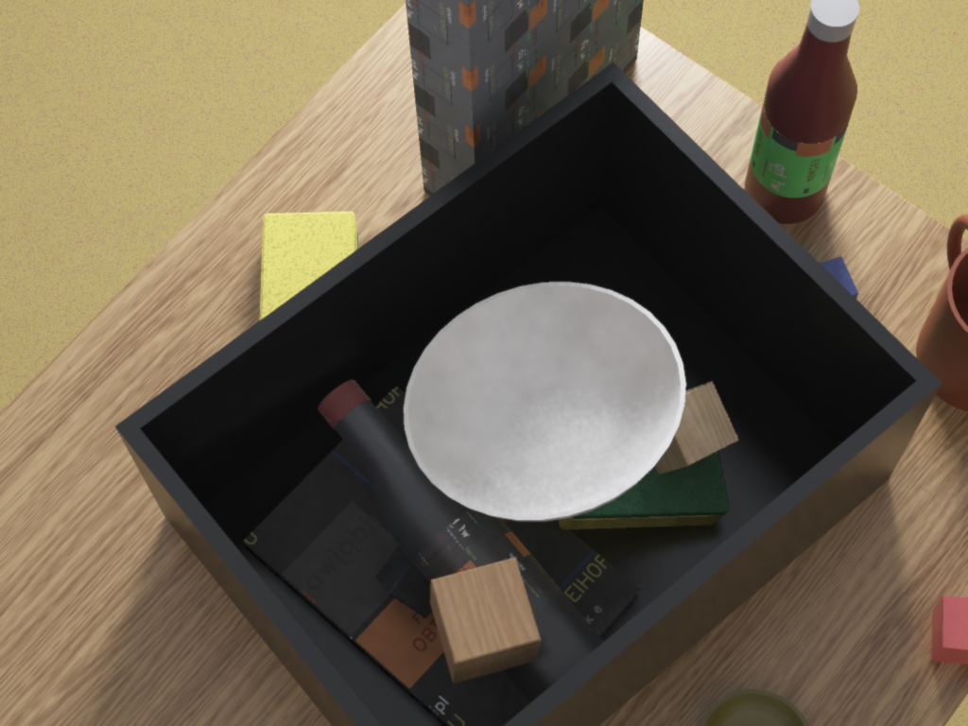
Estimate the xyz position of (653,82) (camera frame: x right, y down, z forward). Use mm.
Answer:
(130, -214, 1371)

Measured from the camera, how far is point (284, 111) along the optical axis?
2.328 metres

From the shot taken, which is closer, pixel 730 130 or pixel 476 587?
pixel 476 587

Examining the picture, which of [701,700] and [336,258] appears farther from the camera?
[336,258]

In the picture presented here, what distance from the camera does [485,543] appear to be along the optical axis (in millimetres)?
1100

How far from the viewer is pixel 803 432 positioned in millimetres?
1250

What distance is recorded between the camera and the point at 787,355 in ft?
3.997

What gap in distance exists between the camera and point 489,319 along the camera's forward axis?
116.5 cm

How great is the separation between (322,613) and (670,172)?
1.219 ft

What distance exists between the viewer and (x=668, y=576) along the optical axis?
3.970 feet

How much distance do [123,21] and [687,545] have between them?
1445 mm

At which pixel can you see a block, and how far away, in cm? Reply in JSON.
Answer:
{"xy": [484, 620], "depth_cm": 103.0}

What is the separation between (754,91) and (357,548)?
4.255 ft

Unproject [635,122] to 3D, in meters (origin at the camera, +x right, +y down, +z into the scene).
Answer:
(0.100, -0.159, 1.182)

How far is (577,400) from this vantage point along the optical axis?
1154mm

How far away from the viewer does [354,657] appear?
1.191 metres

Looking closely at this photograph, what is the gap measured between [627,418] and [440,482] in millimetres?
132

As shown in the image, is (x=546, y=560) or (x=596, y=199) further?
(x=596, y=199)
